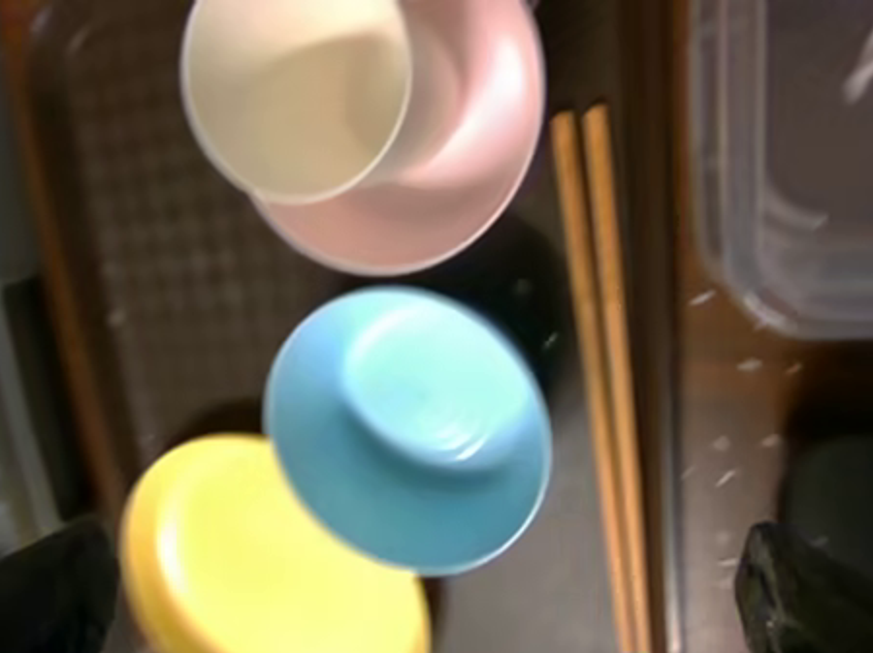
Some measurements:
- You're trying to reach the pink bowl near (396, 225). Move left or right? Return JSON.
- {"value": "left"}
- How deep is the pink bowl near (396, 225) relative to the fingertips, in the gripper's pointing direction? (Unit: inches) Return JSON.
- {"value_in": 7.3}
